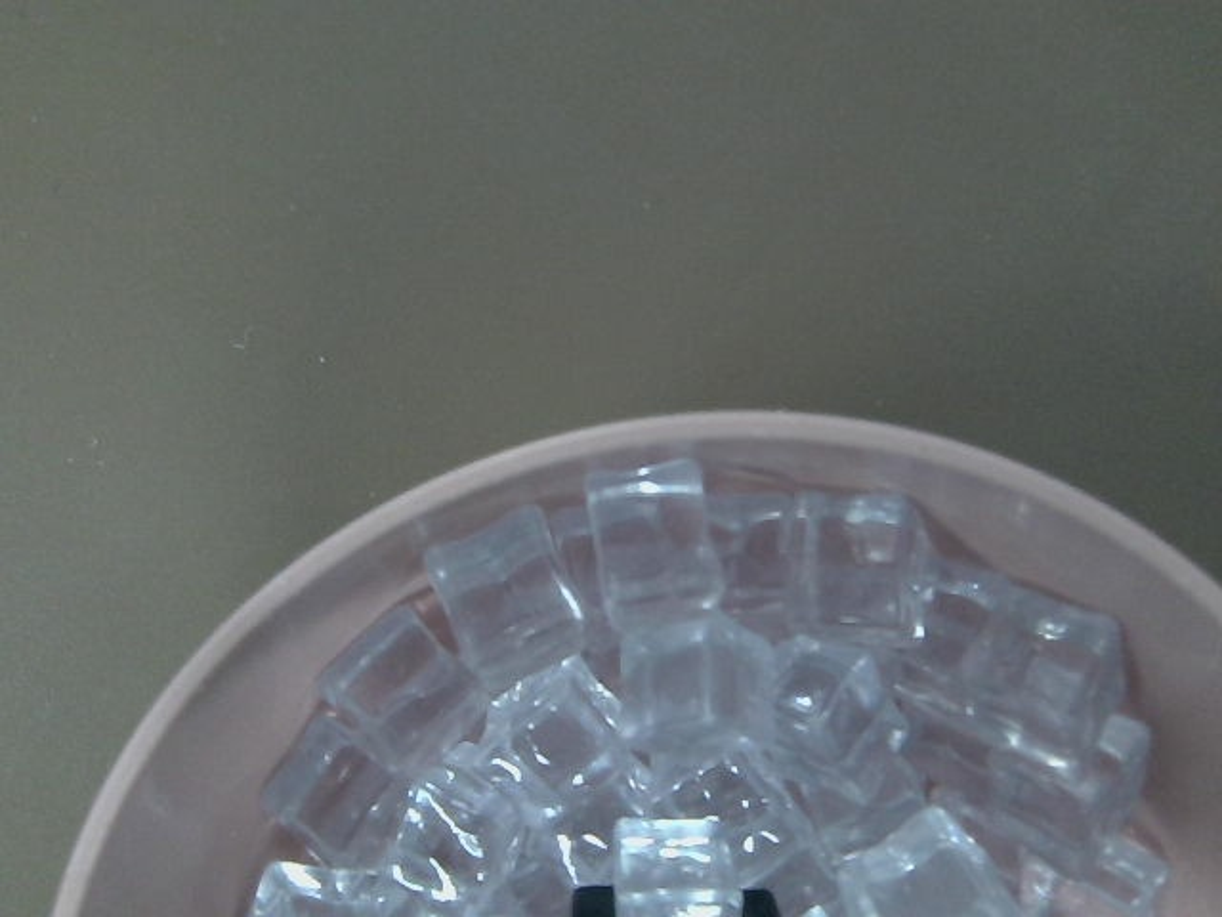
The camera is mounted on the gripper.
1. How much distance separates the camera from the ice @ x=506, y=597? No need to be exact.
I'd estimate 0.17 meters.
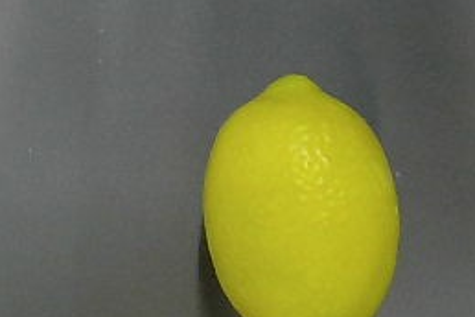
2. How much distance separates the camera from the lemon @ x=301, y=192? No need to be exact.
I'd estimate 0.26 meters.
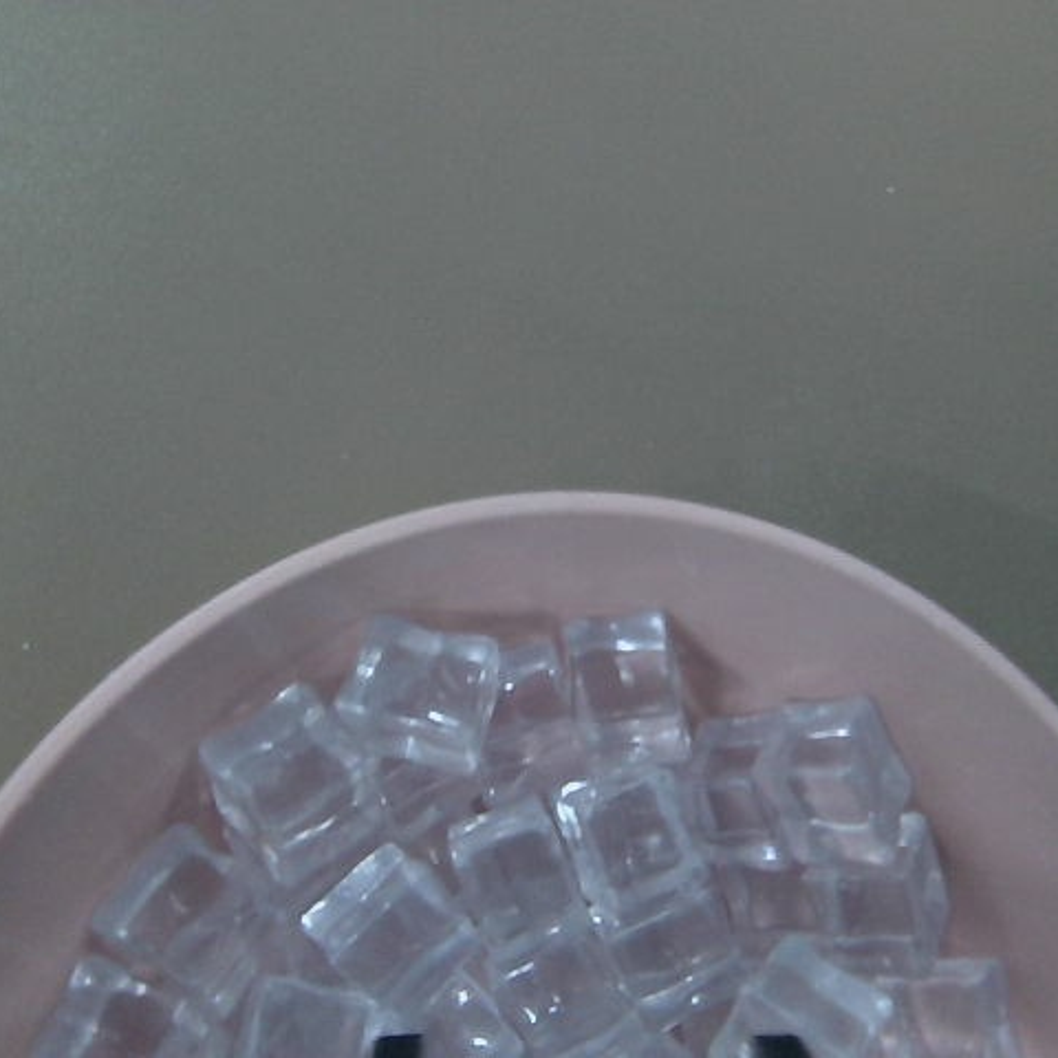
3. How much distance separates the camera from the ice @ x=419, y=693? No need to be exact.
I'd estimate 0.19 meters.
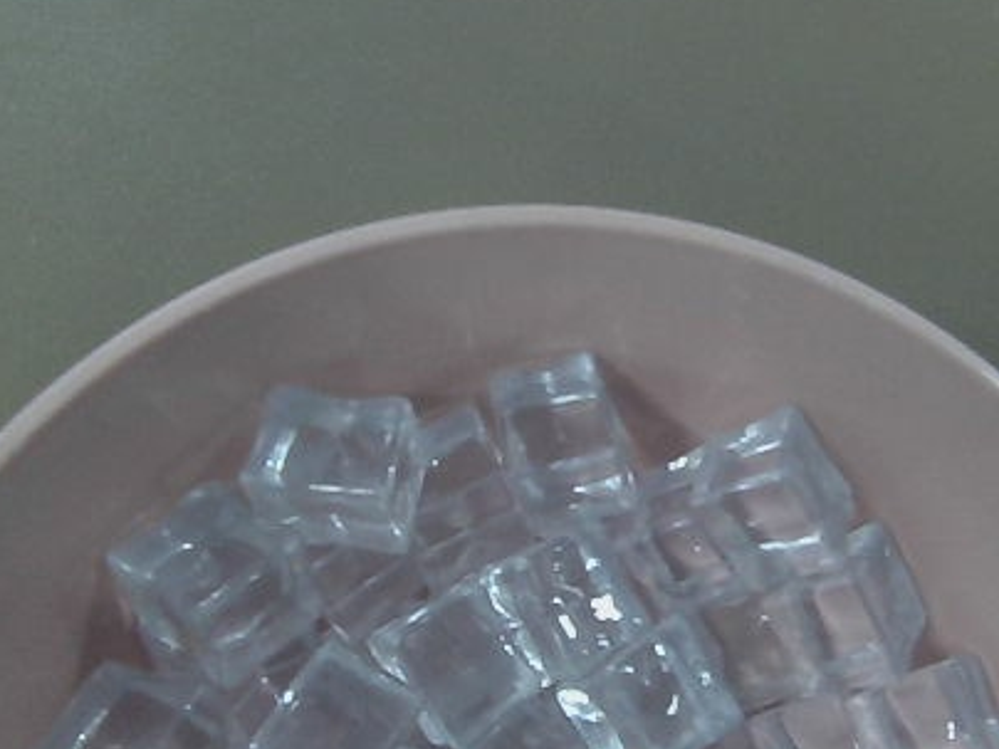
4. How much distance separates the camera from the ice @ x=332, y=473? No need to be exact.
I'd estimate 0.18 meters.
